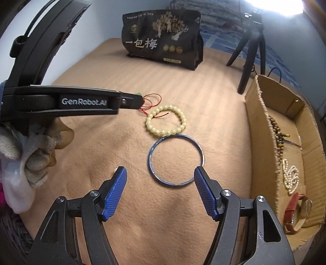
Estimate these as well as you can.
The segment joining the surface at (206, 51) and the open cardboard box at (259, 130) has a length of 0.340 m.
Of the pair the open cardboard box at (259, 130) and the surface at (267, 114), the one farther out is the open cardboard box at (259, 130).
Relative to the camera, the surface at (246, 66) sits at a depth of 0.191 m.
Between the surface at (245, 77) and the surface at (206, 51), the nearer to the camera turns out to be the surface at (245, 77).
